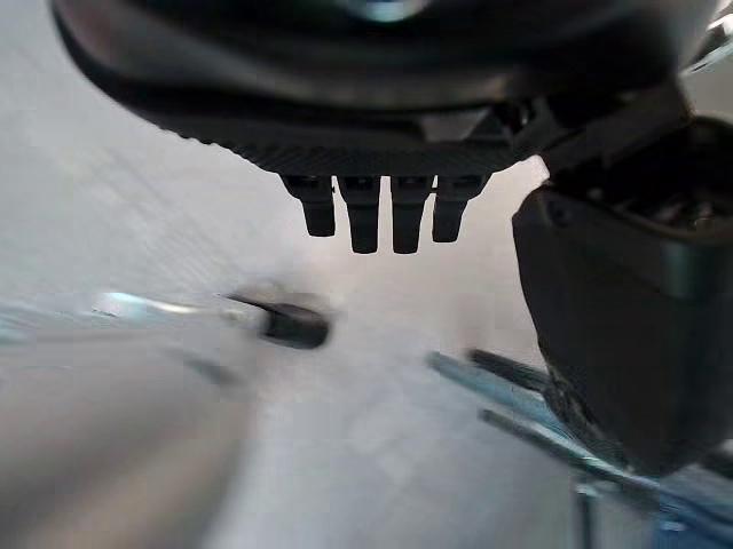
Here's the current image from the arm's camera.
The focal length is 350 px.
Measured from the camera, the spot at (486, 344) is 640 mm away.
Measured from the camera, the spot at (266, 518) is 539 mm away.
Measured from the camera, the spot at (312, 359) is 566 mm away.
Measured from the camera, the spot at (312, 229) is 169 mm away.
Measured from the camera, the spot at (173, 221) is 526 mm away.
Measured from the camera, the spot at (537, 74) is 47 mm away.
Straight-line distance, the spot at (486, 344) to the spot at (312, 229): 539 mm.
